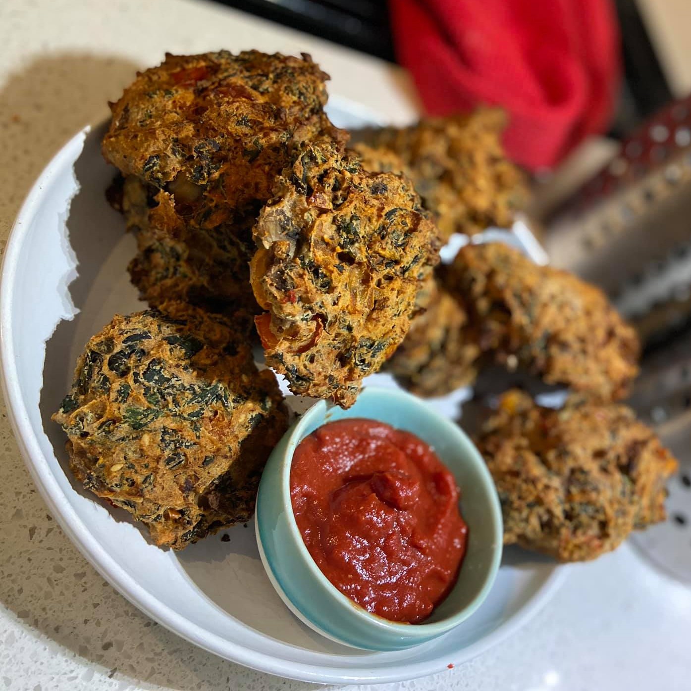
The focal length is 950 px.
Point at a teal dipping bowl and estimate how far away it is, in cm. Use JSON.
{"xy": [309, 575], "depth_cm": 25.9}
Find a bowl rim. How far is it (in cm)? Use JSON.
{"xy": [312, 565], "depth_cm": 25.8}
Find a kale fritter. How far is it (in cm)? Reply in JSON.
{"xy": [338, 270], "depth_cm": 25.3}
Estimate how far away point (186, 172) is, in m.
0.26
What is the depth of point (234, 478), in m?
0.27
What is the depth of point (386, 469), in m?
0.29
